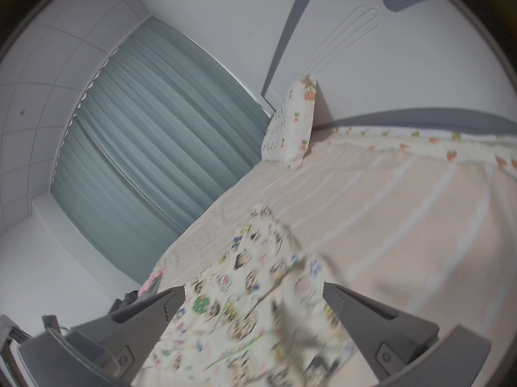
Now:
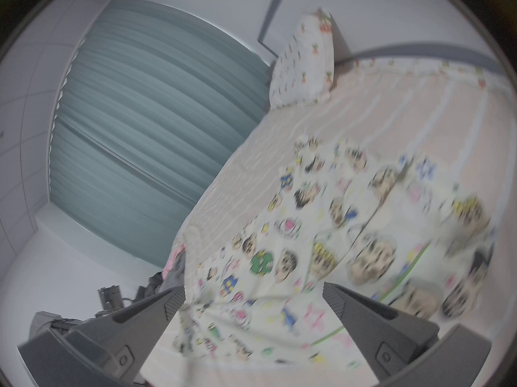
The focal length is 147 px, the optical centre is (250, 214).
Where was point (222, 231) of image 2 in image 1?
[190, 269]
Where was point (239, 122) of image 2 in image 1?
[236, 165]
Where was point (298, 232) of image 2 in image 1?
[227, 288]
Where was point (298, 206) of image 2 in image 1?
[235, 267]
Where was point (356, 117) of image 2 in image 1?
[304, 194]
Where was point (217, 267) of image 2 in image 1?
hidden
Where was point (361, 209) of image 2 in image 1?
[262, 285]
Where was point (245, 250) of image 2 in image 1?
[196, 291]
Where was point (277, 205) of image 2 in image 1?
[224, 261]
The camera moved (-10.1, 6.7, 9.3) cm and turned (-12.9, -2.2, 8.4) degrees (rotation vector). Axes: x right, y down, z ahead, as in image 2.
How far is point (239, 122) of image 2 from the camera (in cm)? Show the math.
Same point in image 1: (236, 165)
Lens distortion: too large to triangulate
Depth ≈ 134.4 cm
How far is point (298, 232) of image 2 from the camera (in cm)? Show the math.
Same point in image 1: (227, 288)
Lens distortion: small
Without the rotation = (227, 288) rotated by (12.9, 2.2, -8.4) degrees = (242, 252)
Shift in x = 242 - 298 = -56 px
Pixels from centre = 242 - 250 = -8 px
Depth = (focal length × move right - pixels from centre × move ahead) / shift = (147 × (-10.1) - (-8) × 9.3) / (-56) = (-1484.7 - (-74.4)) / (-56) = -1410.3 / (-56) = 25.2 cm
